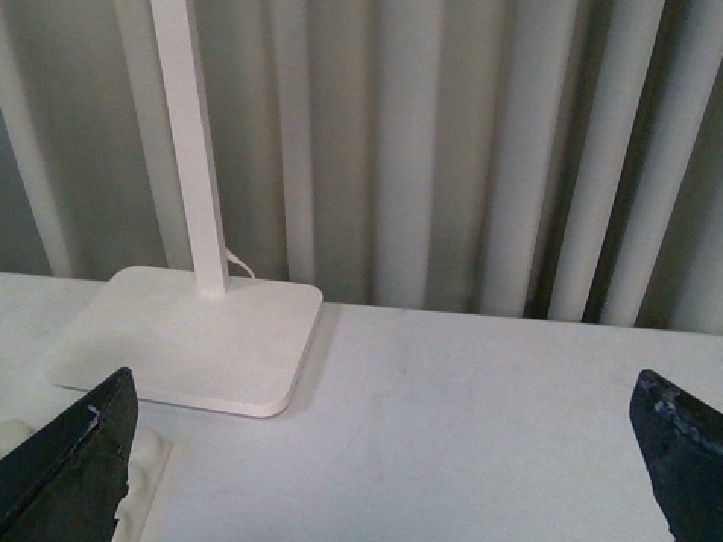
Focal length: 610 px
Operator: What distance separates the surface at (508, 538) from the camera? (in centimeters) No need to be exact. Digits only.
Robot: 38
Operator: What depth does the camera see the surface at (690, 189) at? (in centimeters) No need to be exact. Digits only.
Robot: 54
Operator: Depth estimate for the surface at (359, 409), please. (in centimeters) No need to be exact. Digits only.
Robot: 46
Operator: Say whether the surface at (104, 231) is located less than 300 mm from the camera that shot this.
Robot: no
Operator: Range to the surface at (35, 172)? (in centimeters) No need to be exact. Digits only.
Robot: 59
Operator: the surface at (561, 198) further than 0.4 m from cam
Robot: yes
